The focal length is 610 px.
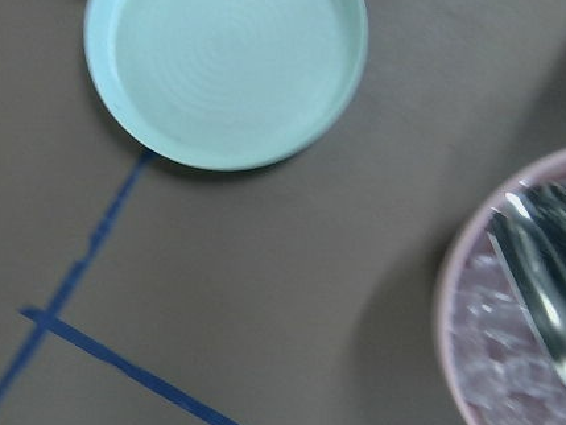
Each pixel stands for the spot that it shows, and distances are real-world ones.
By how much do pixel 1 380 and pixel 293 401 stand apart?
0.650 ft

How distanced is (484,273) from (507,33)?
0.18 metres

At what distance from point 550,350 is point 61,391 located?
309mm

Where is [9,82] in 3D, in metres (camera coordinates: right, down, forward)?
(-0.189, -0.090, 0.415)

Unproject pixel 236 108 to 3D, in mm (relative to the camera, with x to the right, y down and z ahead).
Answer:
(-32, -71, 420)

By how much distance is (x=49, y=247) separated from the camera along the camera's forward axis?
1.337ft

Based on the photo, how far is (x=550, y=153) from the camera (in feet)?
1.44

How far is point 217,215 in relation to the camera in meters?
0.42

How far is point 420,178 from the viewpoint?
0.43 m

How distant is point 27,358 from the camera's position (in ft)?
1.31

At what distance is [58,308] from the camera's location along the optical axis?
15.93 inches

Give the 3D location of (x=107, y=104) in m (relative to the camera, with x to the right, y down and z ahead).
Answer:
(-0.117, -0.072, 0.403)

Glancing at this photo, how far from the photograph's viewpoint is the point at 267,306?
0.41 metres

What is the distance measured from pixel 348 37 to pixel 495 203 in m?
0.16

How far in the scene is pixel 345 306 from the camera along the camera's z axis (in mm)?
418

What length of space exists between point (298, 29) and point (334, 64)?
0.113 feet

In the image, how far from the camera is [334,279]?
16.51 inches

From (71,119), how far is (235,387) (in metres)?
0.22

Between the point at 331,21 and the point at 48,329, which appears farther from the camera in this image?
the point at 331,21
